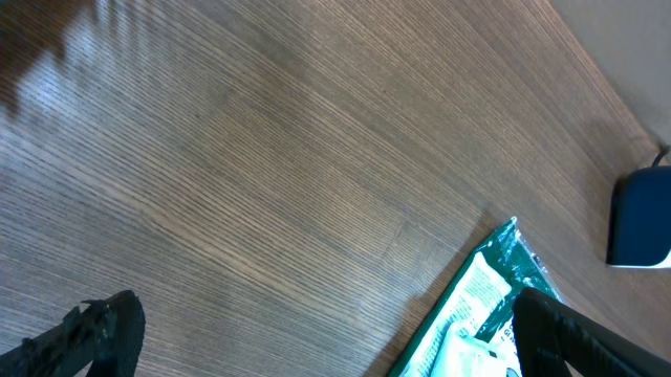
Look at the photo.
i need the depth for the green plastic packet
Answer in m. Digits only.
0.301
